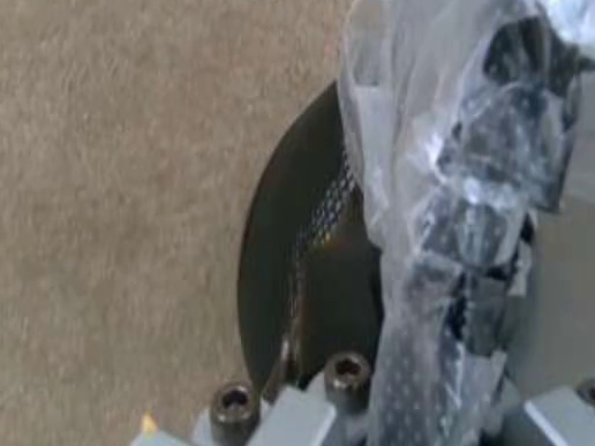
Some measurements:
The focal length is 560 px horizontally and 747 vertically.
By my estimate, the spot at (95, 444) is 0.37 m from the camera.
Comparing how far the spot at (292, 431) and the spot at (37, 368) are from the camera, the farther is the spot at (37, 368).
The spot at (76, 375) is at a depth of 0.37 m.
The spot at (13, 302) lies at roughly 0.38 m from the camera.
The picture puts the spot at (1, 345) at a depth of 0.37 m.
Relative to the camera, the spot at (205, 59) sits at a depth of 0.41 m.
